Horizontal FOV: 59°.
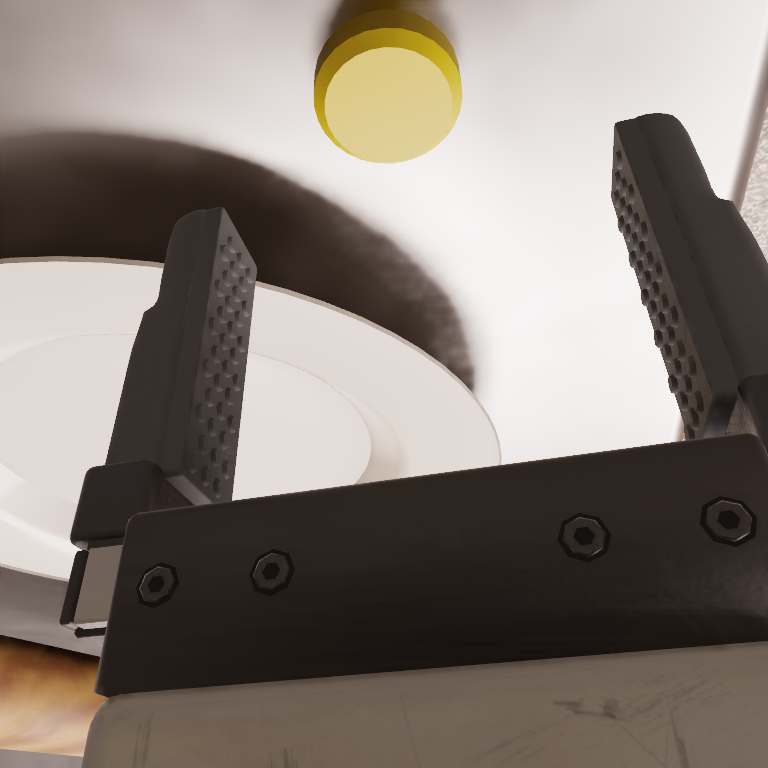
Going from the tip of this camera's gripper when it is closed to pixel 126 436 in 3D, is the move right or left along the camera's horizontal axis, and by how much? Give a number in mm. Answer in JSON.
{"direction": "left", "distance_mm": 43}

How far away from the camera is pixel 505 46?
0.163 m

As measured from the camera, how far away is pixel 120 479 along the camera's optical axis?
0.300ft

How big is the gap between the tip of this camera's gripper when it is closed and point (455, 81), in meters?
0.052

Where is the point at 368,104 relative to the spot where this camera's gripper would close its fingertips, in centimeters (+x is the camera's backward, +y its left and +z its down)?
(-3.7, 1.0, -3.3)

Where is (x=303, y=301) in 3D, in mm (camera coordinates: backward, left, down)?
(-199, 23, -24)

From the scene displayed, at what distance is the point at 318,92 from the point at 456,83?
0.107 feet

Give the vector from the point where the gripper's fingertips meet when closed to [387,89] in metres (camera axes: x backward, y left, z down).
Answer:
(-0.034, 0.005, -0.035)

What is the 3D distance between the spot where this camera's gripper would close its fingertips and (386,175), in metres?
0.072

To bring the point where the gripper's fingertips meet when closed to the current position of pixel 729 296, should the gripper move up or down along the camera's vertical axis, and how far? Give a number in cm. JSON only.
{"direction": "down", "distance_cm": 2.2}

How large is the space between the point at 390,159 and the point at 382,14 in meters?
0.034

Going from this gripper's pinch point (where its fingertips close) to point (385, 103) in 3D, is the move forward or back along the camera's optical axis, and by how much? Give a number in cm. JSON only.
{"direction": "forward", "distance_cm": 3.7}

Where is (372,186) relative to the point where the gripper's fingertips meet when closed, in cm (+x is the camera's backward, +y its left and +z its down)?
(-7.1, 0.9, -2.3)

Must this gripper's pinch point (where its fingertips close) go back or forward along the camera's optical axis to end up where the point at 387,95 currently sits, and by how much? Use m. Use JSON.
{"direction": "forward", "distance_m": 0.035}

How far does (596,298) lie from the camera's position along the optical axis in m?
0.239

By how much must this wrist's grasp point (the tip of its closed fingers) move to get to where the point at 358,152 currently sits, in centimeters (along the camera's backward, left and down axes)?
(-4.8, 1.3, -2.5)

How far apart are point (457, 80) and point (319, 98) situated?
0.108ft

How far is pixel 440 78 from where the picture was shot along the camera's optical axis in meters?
0.158

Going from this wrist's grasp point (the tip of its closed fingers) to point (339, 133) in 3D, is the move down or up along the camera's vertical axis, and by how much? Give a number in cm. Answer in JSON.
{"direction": "up", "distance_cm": 2.8}

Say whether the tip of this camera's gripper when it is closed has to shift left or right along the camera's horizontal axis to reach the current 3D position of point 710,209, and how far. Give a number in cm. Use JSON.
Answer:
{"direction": "right", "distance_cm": 4.0}
